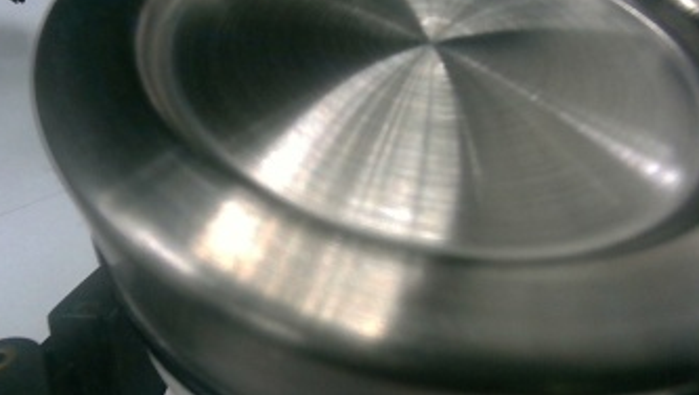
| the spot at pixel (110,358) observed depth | 6.7 cm |
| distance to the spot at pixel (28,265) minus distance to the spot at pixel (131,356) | 12.4 cm |
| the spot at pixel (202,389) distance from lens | 6.9 cm |
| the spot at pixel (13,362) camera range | 5.9 cm |
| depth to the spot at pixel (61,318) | 6.4 cm |
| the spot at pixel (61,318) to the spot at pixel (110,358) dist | 0.9 cm |
